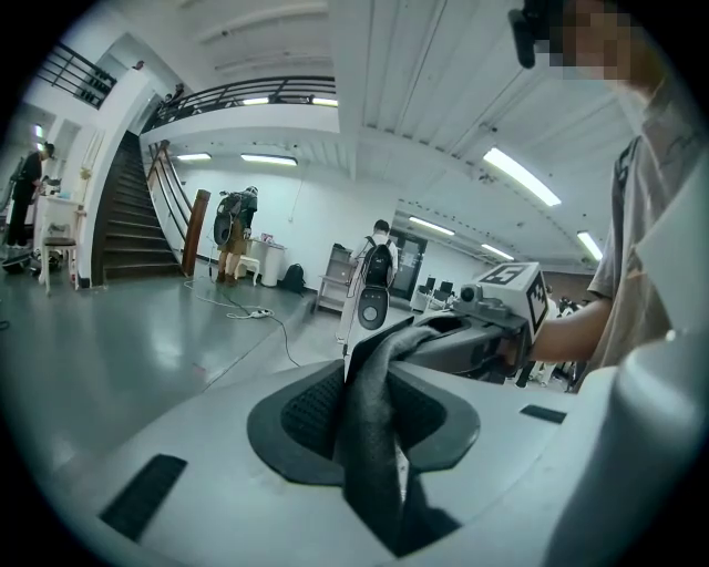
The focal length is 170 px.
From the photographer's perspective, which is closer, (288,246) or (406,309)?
(288,246)

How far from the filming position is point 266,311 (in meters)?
1.650

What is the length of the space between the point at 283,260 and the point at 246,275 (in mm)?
811

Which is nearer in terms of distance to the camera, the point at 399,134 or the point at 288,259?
the point at 399,134

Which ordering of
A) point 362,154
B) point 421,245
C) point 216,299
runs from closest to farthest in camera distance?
point 216,299 → point 362,154 → point 421,245

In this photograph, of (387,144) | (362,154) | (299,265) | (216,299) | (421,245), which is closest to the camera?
(216,299)

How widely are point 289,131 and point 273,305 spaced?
95.48 inches

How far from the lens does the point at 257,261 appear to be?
2.639 meters

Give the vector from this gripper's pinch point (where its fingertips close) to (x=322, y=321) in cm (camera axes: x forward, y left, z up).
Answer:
(261.3, 58.6, -62.4)

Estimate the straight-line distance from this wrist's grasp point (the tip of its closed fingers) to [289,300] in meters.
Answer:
2.493

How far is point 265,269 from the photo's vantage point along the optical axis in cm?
273.3

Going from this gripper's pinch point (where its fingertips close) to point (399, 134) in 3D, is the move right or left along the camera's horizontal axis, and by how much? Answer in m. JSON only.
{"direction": "right", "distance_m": 0.541}

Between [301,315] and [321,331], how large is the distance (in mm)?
374

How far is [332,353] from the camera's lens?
6.019 feet

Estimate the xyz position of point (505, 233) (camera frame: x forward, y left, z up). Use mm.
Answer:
(3211, -3610, 1179)

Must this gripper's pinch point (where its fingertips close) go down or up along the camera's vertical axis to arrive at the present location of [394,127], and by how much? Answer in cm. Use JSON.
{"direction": "up", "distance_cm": 199.4}

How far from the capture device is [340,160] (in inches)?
104.91

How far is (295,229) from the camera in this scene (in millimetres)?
3065

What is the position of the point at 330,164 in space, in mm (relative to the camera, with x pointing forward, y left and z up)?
(2894, 529, 2314)

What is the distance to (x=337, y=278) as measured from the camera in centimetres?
307.6

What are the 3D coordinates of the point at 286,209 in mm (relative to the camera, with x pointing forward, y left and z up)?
(3027, 1409, 1421)

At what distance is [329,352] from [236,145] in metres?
4.113

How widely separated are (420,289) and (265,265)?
472.2cm

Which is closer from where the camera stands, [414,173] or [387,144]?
[387,144]

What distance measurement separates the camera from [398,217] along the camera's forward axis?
439.1 centimetres

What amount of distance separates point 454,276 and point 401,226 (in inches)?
104.55

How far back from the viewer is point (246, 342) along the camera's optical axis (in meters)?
1.063
